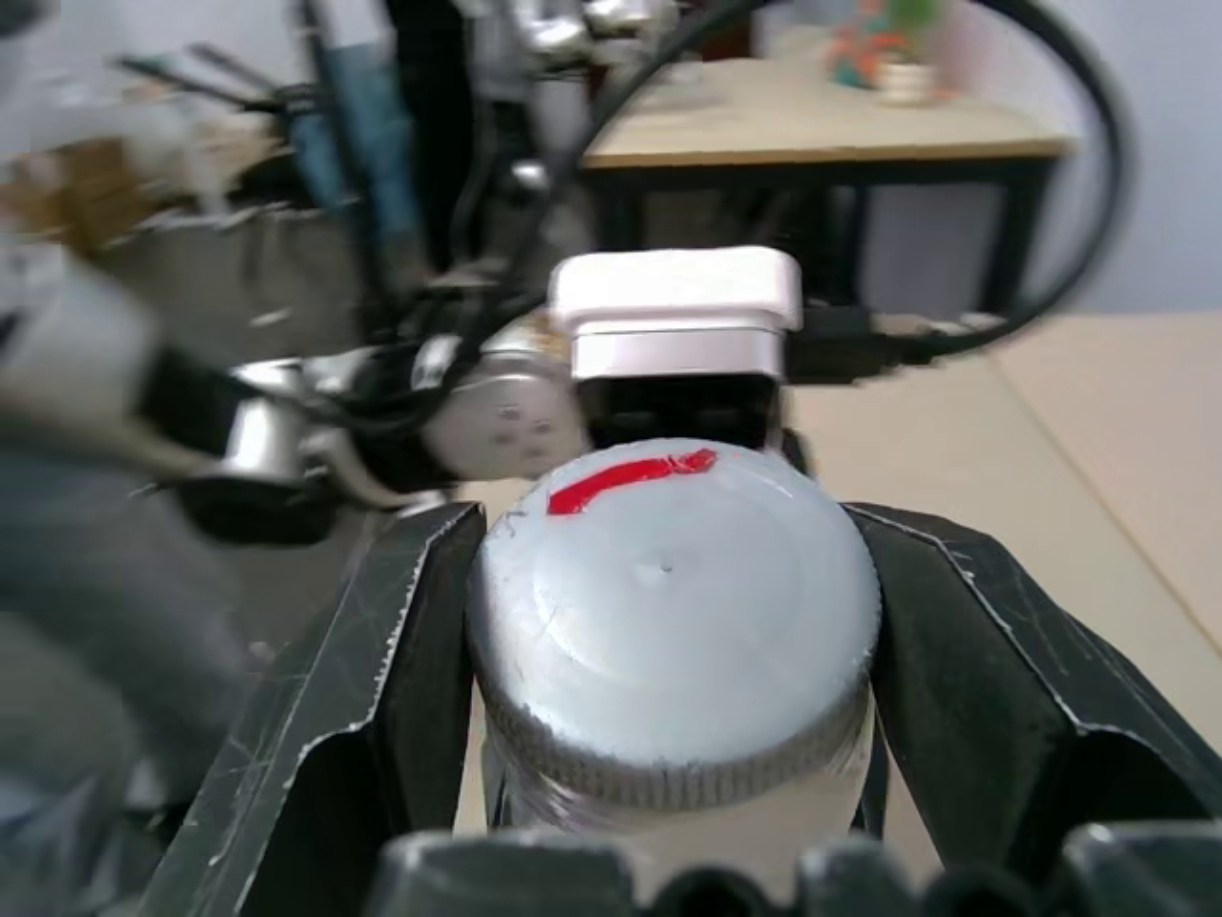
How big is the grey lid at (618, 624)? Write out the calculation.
Real size ≈ 4.5 cm
Endpoints: (470, 624), (877, 624)
Size in the image = 877 − 470 = 407 px
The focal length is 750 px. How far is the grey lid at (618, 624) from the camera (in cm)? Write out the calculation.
Distance = focal length × real size / size in the image = 750 × 4.5 / 407 = 8.3 cm
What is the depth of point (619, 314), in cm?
13.9
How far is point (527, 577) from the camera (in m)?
0.09
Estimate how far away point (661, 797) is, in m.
0.07
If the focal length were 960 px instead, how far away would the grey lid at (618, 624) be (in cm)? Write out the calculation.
Distance = focal length × real size / size in the image = 960 × 4.5 / 407 = 10.6 cm
